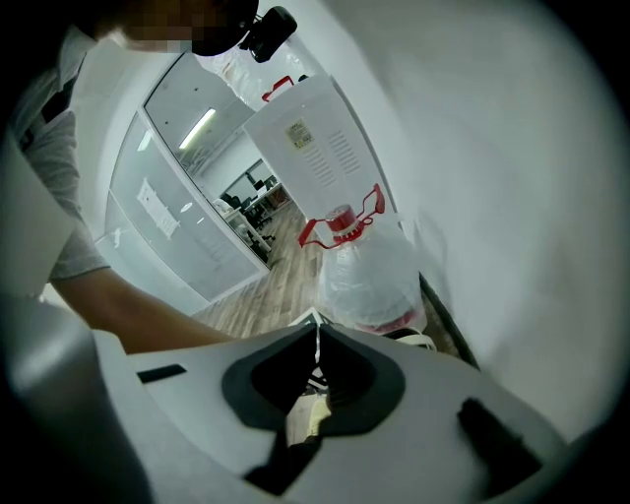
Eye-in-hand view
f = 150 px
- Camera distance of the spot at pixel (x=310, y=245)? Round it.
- Looks like 155 centimeters.
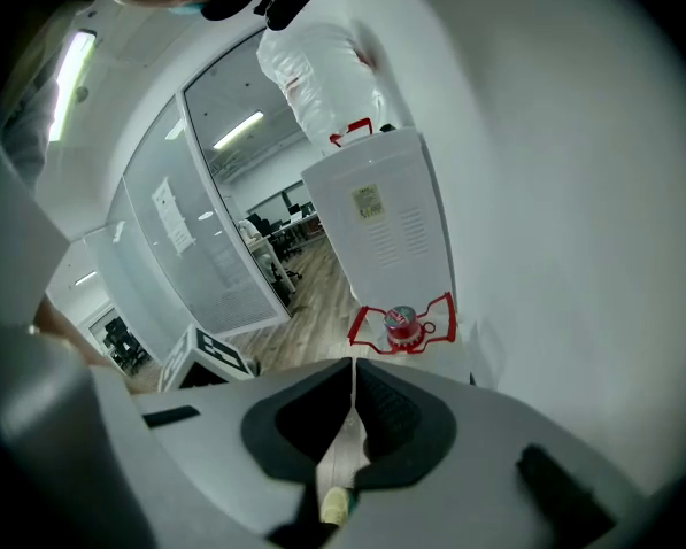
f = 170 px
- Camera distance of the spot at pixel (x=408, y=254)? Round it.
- Looks like 42 centimeters.
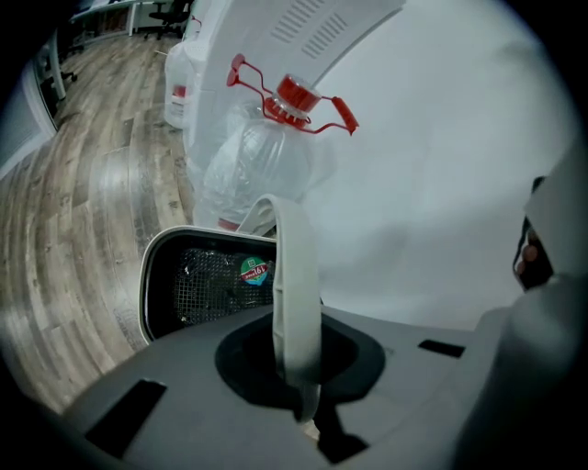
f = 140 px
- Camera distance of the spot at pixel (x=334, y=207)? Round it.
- Looks like 39 centimeters.
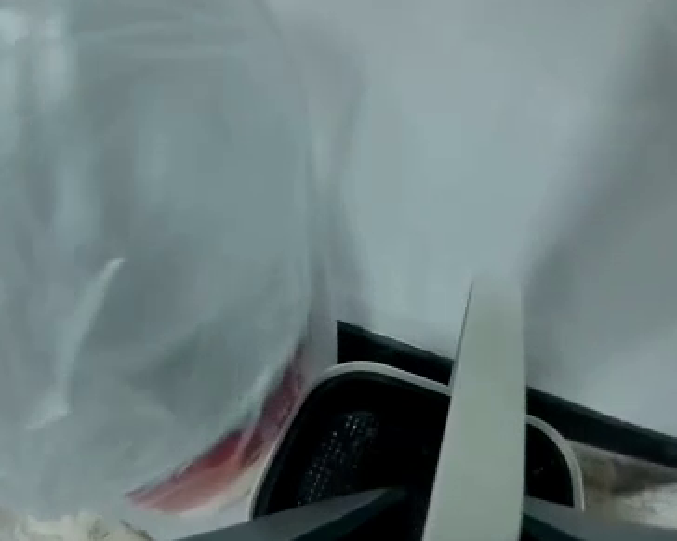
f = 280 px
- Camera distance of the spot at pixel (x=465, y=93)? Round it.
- Looks like 20 centimeters.
